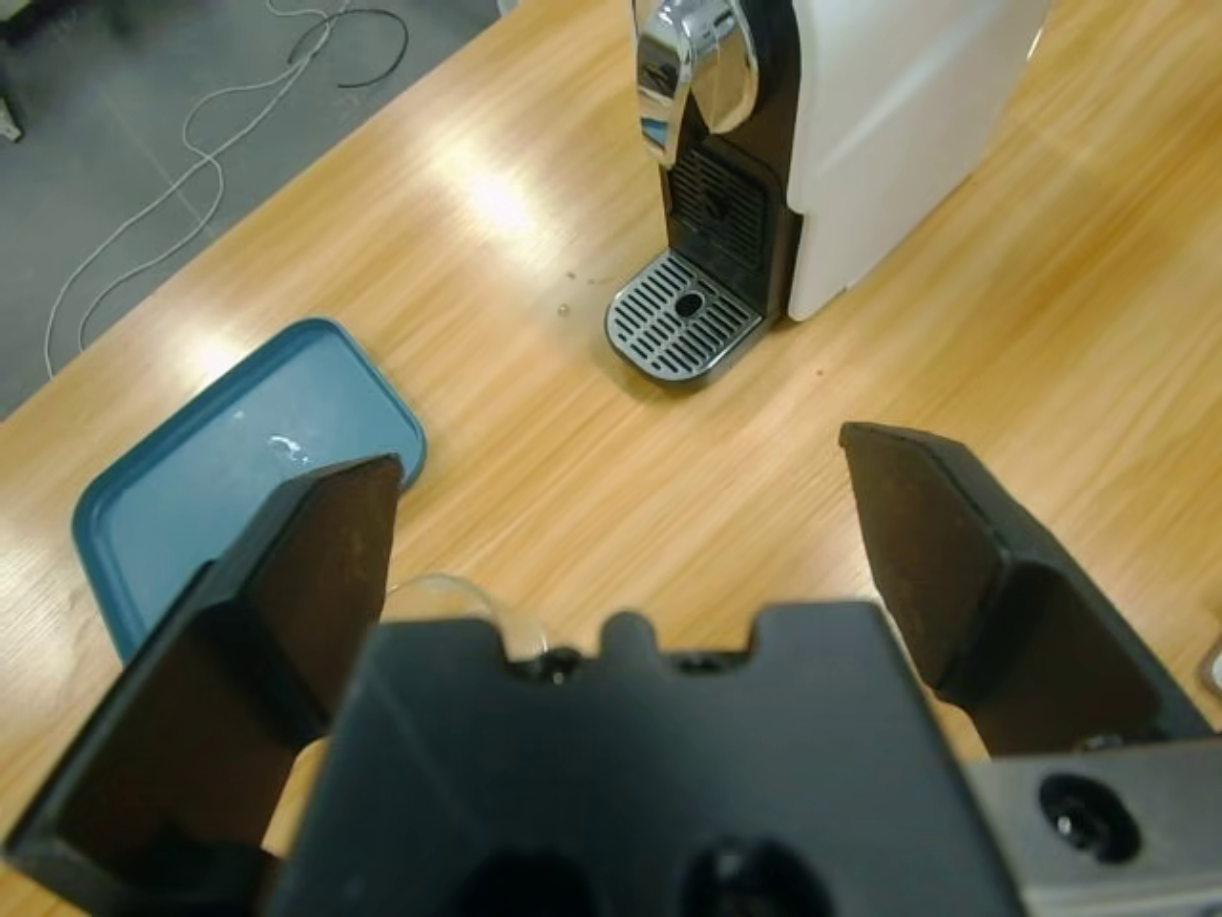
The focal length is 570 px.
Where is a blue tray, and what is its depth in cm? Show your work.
Location: (302, 405)
Endpoints: (86, 568), (385, 382)
Span in the image = sqrt((385 - 86)^2 + (568 - 382)^2) = 352 px
Physical span: about 24.3 cm
Depth = focal length * physical span / span in the image = 570 * 24.3 / 352 = 39.3 cm
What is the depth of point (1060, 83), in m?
0.40
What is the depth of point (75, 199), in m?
1.77
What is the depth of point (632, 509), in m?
0.35
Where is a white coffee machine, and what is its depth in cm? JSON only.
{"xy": [808, 125], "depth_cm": 22.7}
